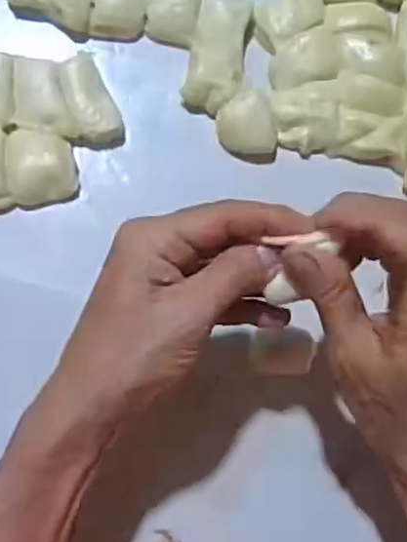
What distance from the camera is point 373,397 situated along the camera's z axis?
0.311 m

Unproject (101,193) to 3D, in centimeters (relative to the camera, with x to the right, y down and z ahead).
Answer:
(-6.7, -5.2, 44.7)

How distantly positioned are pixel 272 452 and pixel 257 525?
47 millimetres

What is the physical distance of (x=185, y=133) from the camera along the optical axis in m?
0.454

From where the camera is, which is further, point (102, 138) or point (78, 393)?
point (102, 138)

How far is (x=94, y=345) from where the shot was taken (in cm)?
29.7

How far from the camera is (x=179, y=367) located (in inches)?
11.59

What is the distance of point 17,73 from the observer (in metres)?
0.433

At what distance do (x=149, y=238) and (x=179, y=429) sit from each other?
0.755ft

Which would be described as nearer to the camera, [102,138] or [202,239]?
[202,239]

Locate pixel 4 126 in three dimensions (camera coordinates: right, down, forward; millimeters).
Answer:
(-126, -93, 433)

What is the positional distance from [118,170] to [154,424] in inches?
7.23

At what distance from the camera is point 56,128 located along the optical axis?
429mm

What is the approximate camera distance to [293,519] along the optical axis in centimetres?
43.0

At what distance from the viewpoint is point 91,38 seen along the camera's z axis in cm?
45.1

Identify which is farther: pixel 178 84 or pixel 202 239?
pixel 178 84

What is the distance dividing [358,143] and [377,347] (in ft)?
0.649

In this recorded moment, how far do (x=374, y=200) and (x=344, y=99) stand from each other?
172mm

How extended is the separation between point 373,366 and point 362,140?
205 millimetres

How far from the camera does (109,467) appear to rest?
48.9 centimetres

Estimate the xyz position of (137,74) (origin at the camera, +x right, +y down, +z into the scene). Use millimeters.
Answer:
(-44, -132, 448)
